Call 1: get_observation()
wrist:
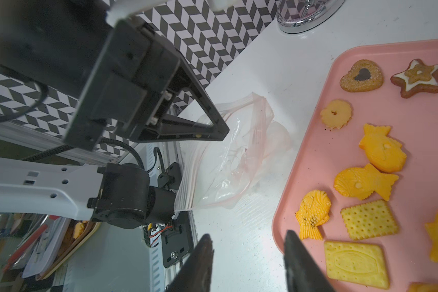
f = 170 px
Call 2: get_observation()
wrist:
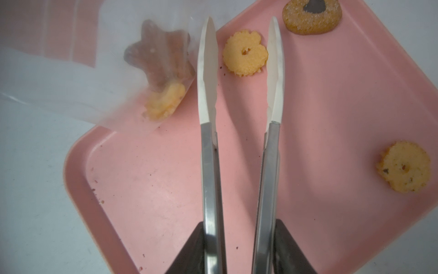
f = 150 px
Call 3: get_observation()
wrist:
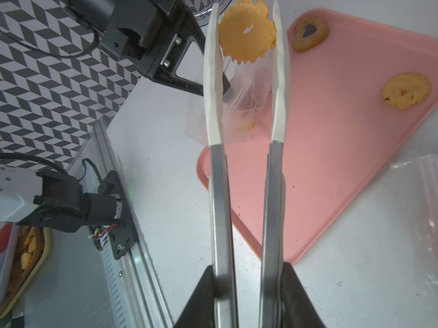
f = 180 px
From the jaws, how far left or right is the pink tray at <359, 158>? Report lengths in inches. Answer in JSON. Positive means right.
{"right_in": 5.5}
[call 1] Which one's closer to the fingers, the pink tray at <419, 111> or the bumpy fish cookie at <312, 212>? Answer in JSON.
{"answer": "bumpy fish cookie"}
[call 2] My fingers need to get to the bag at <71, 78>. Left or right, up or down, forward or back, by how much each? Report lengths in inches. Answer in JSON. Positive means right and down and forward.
{"right_in": -6.7, "down_in": -2.8, "forward_in": 4.3}
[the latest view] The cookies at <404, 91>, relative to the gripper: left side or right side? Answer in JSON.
{"answer": "right"}
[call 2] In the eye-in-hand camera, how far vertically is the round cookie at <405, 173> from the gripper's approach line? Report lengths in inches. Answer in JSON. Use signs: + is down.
{"down_in": -0.3}
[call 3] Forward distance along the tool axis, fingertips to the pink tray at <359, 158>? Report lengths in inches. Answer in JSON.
{"answer_in": 5.4}
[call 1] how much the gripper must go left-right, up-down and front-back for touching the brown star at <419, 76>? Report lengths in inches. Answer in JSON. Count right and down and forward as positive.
{"right_in": 8.8, "down_in": -2.4, "forward_in": 6.7}
